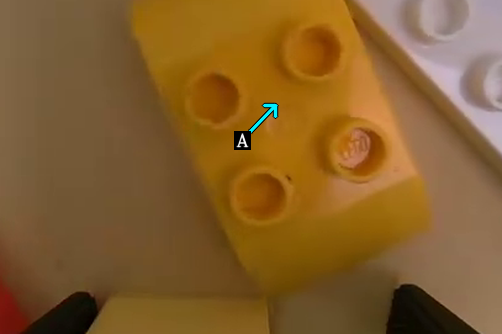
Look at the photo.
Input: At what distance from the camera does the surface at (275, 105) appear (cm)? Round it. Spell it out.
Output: Eight centimetres.
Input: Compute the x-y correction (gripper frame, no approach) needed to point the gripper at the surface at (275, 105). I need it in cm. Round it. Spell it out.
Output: Right zero centimetres, then up four centimetres.
